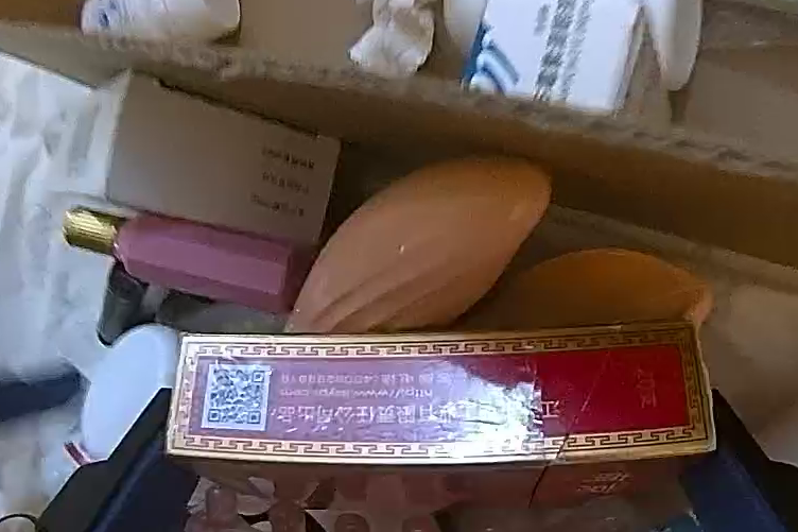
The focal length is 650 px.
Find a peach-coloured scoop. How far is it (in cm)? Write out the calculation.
Location: (432, 241)
Endpoints: (369, 199), (468, 307)
Apparent size = √((468 - 369)² + (307 - 199)²) = 147 px
Physical size ≈ 2.3 cm
Distance from the camera = focal length × physical size / apparent size = 650 × 2.3 / 147 = 10.2 cm
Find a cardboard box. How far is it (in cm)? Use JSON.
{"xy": [550, 418], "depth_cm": 9.2}
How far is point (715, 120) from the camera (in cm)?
14.5
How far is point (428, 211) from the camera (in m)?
0.095
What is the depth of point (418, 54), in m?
0.152
